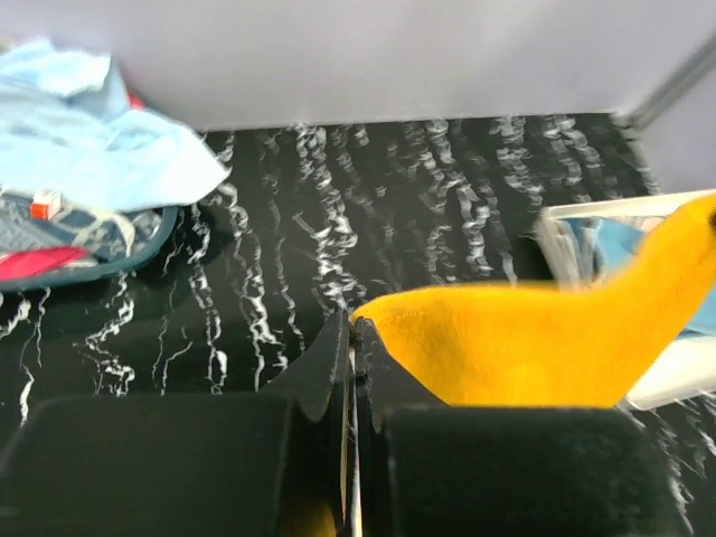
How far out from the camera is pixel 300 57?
0.553 m

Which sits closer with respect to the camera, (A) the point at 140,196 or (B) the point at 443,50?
(A) the point at 140,196

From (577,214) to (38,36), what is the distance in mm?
699

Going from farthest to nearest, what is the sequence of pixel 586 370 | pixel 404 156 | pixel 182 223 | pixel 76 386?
pixel 404 156 → pixel 182 223 → pixel 76 386 → pixel 586 370

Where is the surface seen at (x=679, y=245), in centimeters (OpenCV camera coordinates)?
(17.9, -1.5, 24.1)

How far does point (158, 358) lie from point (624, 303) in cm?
45.7

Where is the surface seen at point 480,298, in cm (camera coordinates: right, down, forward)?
(5.8, 1.2, 20.9)

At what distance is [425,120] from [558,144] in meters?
0.244

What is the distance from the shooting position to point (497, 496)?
3.0 centimetres

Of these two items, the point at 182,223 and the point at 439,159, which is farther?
the point at 439,159

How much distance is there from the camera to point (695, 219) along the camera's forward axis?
0.790 ft

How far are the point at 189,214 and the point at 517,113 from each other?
0.576 m

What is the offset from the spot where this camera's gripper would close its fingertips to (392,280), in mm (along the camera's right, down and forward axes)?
(45, -9, 437)

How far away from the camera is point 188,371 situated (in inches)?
19.28

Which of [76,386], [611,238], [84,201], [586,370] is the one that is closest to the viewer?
[586,370]

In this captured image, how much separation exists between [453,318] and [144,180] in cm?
42.8

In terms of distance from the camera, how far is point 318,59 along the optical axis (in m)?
0.563

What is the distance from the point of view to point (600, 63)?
69.3 cm

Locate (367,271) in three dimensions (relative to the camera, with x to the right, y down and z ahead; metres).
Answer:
(0.010, -0.002, 0.585)

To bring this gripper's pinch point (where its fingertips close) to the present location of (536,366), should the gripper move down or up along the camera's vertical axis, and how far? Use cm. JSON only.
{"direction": "down", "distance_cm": 3.0}

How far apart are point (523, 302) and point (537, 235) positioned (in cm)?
47.5

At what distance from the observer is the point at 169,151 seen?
1.615ft

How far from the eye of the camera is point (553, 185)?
71.5cm

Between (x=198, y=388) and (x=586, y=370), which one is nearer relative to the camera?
(x=586, y=370)

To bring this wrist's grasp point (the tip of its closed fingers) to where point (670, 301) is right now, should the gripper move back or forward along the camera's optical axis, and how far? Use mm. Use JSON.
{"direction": "forward", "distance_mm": 89}

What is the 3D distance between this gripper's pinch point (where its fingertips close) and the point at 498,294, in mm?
96

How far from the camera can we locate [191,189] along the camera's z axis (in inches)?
19.15
